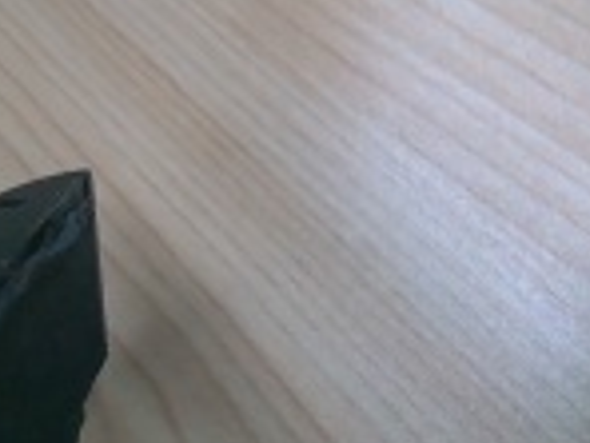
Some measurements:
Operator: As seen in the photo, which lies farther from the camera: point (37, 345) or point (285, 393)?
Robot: point (285, 393)
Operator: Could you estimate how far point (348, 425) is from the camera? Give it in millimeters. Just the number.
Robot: 104
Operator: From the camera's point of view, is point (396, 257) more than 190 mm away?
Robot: no
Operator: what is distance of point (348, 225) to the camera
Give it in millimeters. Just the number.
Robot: 116
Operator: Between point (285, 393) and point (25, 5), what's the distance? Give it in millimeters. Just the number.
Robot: 73
